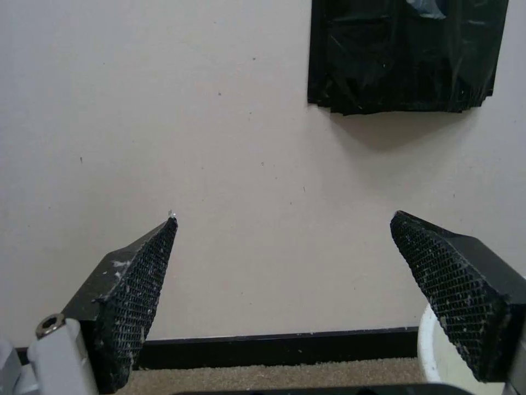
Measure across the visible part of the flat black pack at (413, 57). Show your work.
True size ≈ 31.2 cm
Endpoints: (309, 57), (497, 57)
Size in the image = 497 − 309 = 188 px
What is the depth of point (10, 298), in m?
0.544
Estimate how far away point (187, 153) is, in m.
0.486
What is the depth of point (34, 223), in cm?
51.0
